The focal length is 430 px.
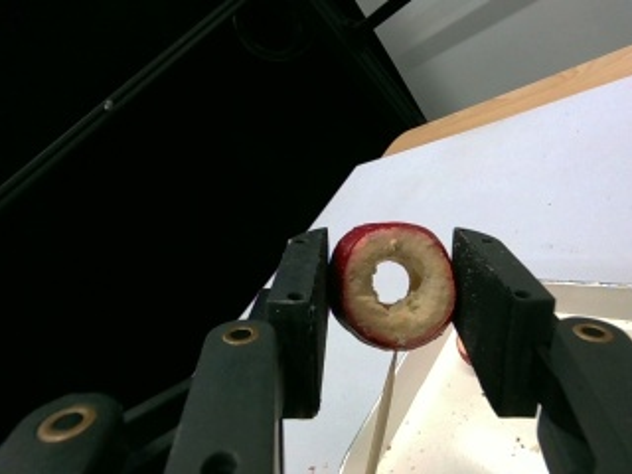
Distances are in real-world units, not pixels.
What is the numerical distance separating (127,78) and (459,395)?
3.456 feet

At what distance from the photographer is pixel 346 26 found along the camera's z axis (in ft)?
3.96

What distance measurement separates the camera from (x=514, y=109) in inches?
17.20

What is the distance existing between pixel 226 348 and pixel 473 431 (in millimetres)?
177

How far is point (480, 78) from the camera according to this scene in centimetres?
145.3

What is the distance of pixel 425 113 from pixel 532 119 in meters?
1.33

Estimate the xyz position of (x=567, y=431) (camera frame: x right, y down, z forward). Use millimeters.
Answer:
(39, 30, 63)

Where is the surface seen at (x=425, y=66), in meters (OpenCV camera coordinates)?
(0.399, -0.619, 1.521)

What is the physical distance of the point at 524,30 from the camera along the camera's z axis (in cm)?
130.4

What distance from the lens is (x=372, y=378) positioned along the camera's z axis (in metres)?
0.29

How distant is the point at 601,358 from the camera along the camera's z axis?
0.195 ft

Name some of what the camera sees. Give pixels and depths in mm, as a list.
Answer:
- cored red fruit (392, 285): 349 mm

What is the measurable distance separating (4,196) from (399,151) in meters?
0.82

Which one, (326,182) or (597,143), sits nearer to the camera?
(597,143)

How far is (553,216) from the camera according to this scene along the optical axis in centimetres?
26.6

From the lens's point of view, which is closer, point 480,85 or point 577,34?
point 577,34

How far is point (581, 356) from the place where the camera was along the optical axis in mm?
60
